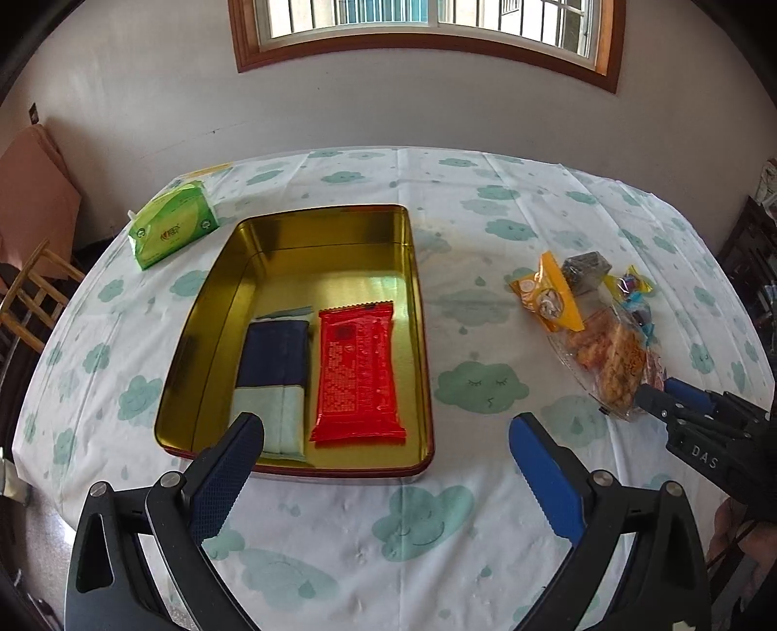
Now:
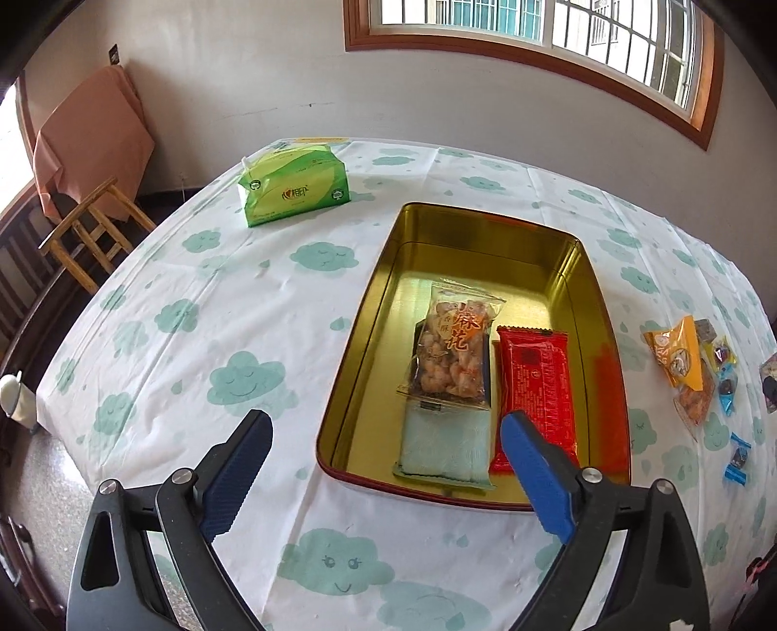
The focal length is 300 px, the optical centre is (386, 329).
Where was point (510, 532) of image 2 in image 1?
[340, 502]
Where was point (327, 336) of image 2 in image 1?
hidden
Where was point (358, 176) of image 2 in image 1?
[231, 200]
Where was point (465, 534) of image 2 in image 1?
[296, 503]
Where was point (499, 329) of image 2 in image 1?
[321, 313]
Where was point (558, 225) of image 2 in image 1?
[415, 198]
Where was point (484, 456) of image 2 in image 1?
[292, 430]
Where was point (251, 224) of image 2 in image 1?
[144, 268]
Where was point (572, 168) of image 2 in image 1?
[474, 138]
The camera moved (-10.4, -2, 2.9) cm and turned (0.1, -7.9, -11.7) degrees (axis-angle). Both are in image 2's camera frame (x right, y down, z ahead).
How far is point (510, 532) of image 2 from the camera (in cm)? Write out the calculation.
Same point in image 1: (340, 502)
Lens distortion: too large to triangulate
Depth by eye: about 14.1 cm
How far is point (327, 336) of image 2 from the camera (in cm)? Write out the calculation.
Same point in image 1: hidden, so can't triangulate
Depth by eye: about 23.2 cm
